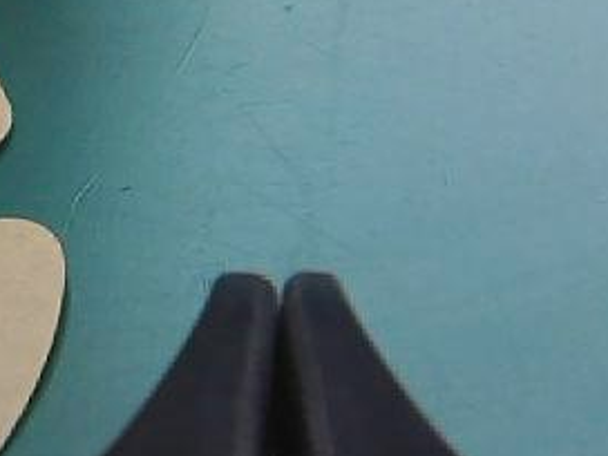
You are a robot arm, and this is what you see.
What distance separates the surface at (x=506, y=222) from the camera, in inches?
Approximately 14 in.

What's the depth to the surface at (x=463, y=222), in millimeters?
About 344 mm.

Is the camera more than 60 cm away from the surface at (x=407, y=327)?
No

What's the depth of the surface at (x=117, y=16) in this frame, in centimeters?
Somewhere near 41 cm.

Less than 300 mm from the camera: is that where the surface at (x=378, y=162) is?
No

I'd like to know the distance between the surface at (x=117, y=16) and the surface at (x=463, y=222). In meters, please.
Around 0.16 m.

